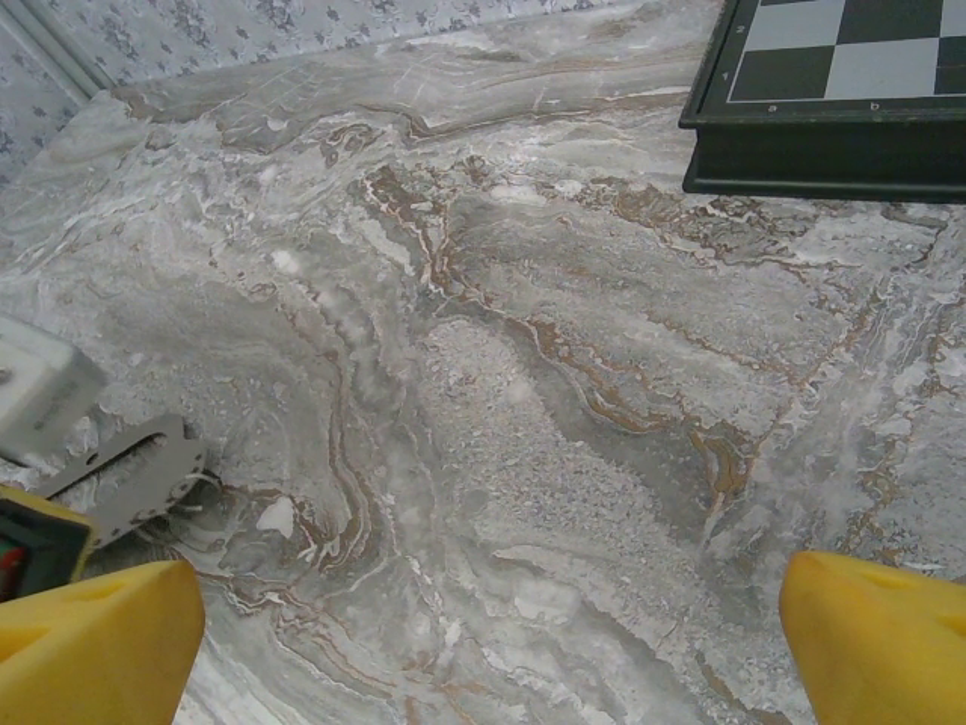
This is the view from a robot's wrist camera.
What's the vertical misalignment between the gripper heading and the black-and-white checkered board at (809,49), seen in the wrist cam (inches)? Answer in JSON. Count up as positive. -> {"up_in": 3.5}
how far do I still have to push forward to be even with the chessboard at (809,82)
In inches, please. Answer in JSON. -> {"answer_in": 8.9}
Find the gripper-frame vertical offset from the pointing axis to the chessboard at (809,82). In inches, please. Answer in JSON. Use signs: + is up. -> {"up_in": 2.9}
